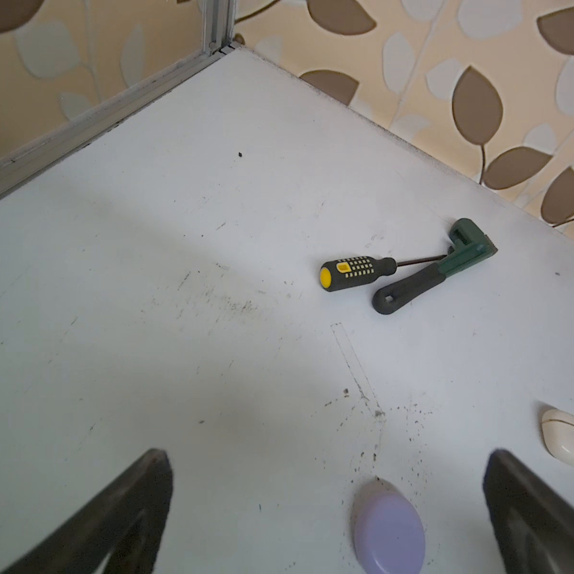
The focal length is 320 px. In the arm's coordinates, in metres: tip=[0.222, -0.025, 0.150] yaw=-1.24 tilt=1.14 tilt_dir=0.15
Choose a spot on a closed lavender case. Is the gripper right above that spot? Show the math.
Closed lavender case: pixel (390, 526)
Where the gripper would land: (239, 510)
Gap right in the image ≈ 0.094 m
Gap up in the image ≈ -0.008 m
Image right, in the arm's axes = (cos(yaw), sin(yaw)) = (cos(-1.24), sin(-1.24)) = (0.325, -0.946)
Image up, in the arm's axes = (-sin(yaw), cos(yaw)) = (0.946, 0.325)
Move = gap right × image right + gap up × image up = 0.094 × (0.325, -0.946) + (-0.008) × (0.946, 0.325) = (0.023, -0.092) m
Goal = tip + move = (0.222, -0.025) + (0.023, -0.092) = (0.245, -0.117) m
Length of the move = √(0.023² + (-0.092)²) = 0.095 m
Lined up (within 0.02 m)? 0.095 ≥ 0.02, so no
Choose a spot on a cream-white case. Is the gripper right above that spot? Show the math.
Cream-white case: pixel (567, 436)
Where the gripper would land: (239, 510)
Gap right in the image ≈ 0.293 m
Gap up in the image ≈ 0.058 m
Image right, in the arm's axes = (cos(yaw), sin(yaw)) = (cos(-1.24), sin(-1.24)) = (0.325, -0.946)
Image up, in the arm's axes = (-sin(yaw), cos(yaw)) = (0.946, 0.325)
Move = gap right × image right + gap up × image up = 0.293 × (0.325, -0.946) + 0.058 × (0.946, 0.325) = (0.150, -0.258) m
Goal = tip + move = (0.222, -0.025) + (0.150, -0.258) = (0.372, -0.283) m
Length of the move = √(0.150² + (-0.258)²) = 0.298 m
Lined up (within 0.02 m)? 0.298 ≥ 0.02, so no
